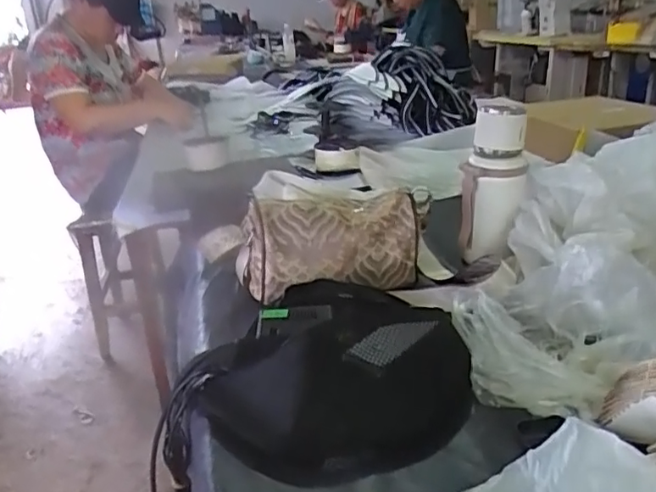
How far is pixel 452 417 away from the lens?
551mm

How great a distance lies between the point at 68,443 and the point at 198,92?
4.642 feet

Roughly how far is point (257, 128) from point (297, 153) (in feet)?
1.274

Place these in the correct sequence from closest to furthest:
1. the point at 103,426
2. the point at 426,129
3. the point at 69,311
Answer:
the point at 426,129 < the point at 103,426 < the point at 69,311

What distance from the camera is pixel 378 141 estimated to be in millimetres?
1384

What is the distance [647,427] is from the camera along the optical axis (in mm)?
492

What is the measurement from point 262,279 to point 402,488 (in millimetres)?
329

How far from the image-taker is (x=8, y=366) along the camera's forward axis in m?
2.016

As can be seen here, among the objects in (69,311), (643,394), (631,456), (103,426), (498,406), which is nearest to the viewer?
(631,456)

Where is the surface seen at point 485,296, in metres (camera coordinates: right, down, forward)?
(0.176, 0.056, 0.645)

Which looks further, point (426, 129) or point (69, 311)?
point (69, 311)

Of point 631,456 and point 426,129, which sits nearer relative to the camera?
point 631,456

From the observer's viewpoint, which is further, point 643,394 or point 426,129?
point 426,129

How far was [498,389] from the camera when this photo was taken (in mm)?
566

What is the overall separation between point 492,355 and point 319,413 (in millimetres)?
199

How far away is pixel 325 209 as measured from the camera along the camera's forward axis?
760 mm

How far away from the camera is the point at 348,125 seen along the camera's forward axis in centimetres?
140.3

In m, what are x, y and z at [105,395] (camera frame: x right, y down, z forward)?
(-0.675, 0.454, 1.753)

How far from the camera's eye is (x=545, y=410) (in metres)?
0.545

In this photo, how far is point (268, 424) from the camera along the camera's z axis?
524 millimetres

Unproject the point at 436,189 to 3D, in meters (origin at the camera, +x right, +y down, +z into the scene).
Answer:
(0.209, -0.109, 1.118)

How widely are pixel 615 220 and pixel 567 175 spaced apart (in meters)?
0.084

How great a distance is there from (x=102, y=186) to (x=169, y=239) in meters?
0.872
